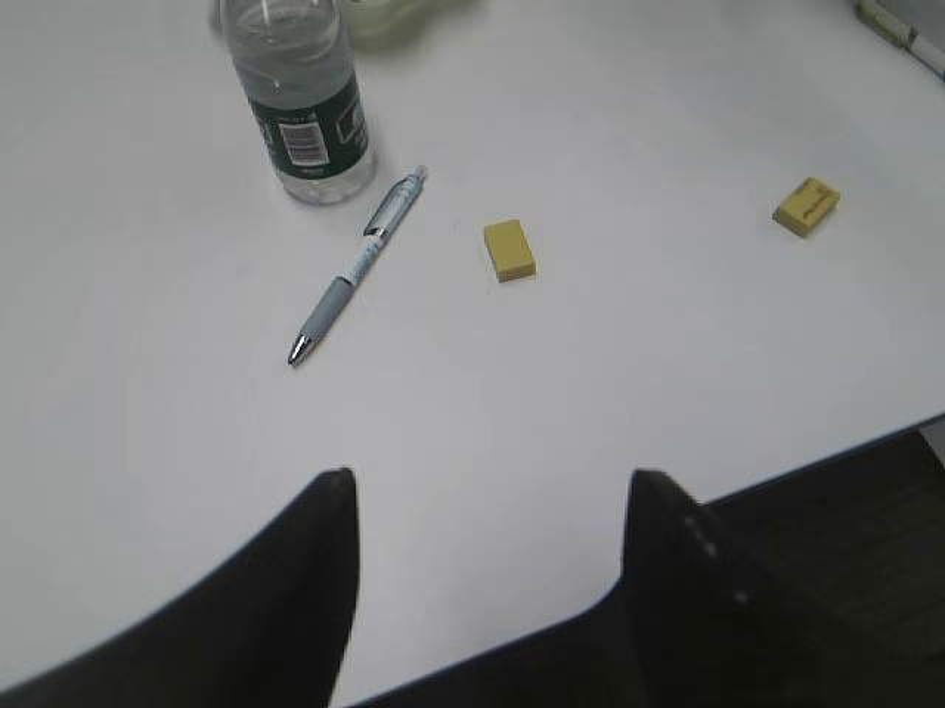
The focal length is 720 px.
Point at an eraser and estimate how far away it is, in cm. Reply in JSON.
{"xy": [513, 261], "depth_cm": 39.7}
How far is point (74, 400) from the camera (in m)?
0.37
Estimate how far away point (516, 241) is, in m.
0.40
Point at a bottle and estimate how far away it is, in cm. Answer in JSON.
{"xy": [290, 50], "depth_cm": 35.1}
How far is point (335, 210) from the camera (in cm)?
43.3
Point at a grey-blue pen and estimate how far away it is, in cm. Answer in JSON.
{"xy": [405, 192], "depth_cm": 43.0}
